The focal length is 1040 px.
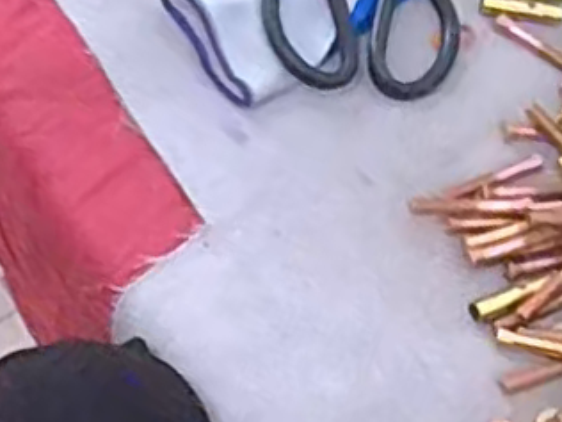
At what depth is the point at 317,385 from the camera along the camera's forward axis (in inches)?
16.83

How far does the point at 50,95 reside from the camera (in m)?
0.485

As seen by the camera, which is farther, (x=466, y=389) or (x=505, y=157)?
(x=505, y=157)

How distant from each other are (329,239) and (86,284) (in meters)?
0.108

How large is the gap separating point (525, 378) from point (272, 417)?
4.25 inches

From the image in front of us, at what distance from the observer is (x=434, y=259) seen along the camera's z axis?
1.513 ft

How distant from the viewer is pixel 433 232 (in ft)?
1.535

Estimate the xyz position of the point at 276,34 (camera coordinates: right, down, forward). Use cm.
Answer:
(-0.2, -8.5, 50.2)

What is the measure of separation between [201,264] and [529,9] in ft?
0.716

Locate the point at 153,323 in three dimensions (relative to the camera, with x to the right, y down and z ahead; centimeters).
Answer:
(-5.3, 4.7, 44.2)

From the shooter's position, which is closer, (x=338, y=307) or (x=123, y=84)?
(x=338, y=307)

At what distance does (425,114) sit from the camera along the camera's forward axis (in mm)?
501

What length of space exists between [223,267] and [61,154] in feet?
0.297

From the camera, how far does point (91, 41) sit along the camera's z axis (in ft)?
1.651

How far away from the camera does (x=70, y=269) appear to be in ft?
1.522

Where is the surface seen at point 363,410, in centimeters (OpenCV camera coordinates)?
(3.3, 8.0, 42.2)

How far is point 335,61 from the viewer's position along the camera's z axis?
505 mm

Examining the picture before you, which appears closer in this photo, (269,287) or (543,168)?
(269,287)

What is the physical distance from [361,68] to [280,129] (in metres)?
0.054

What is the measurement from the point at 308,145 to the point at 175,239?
0.077 m

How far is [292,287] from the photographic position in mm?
450
